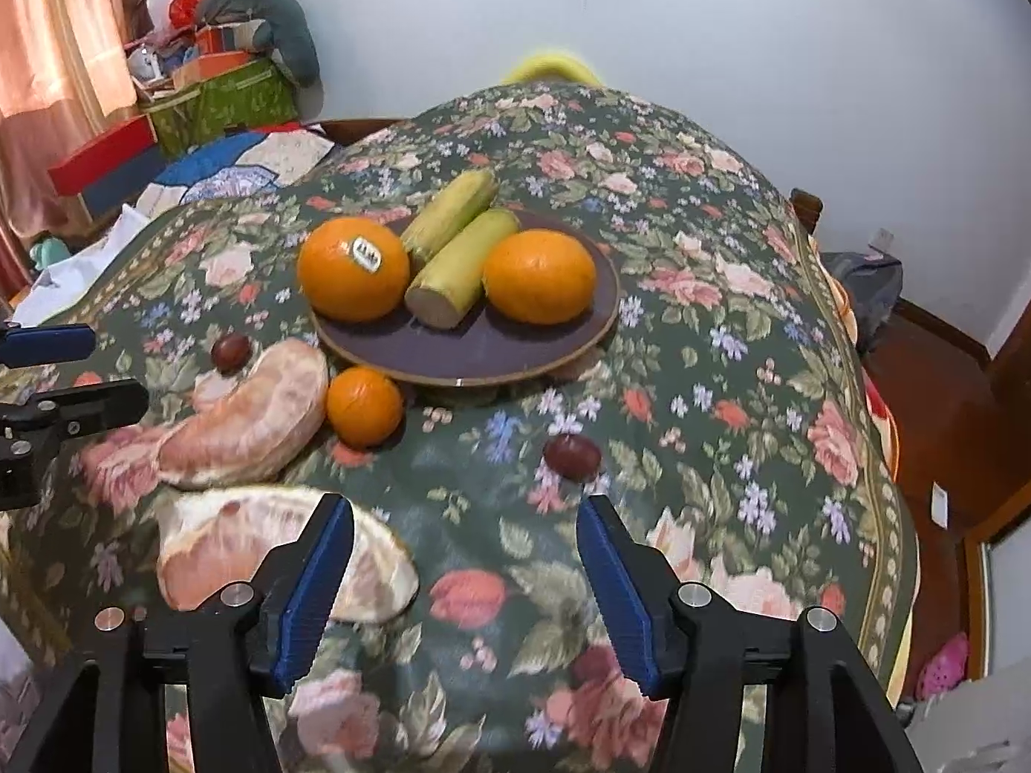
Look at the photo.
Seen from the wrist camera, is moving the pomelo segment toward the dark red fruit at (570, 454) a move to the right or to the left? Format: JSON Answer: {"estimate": "right"}
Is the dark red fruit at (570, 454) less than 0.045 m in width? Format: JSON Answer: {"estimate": true}
